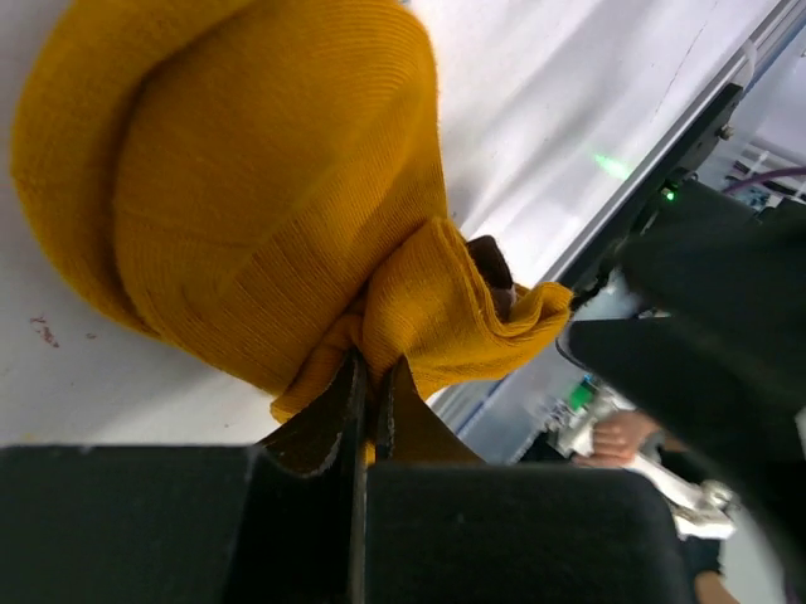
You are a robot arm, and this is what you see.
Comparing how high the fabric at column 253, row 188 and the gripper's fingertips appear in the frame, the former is higher.
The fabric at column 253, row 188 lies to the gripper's left.
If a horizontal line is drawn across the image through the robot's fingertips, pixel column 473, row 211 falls above it.
